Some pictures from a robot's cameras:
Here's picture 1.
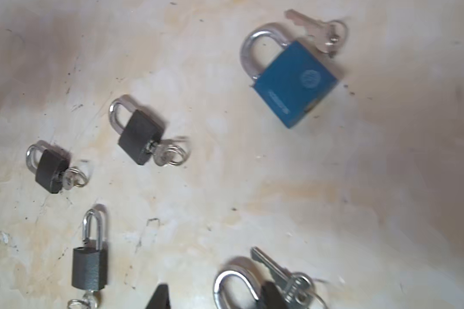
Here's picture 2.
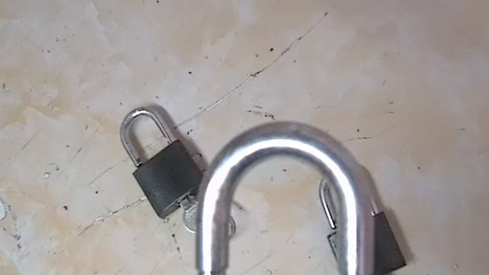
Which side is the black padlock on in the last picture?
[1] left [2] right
[1]
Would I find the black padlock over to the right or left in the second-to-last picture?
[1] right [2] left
[2]
